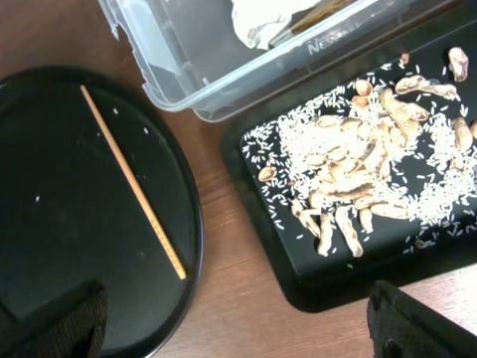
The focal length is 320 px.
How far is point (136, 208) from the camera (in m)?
0.360
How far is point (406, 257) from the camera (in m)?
0.292
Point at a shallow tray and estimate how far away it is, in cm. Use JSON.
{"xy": [323, 281], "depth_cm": 31.5}
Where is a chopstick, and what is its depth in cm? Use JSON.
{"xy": [115, 149], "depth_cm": 35.7}
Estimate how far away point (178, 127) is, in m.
0.344
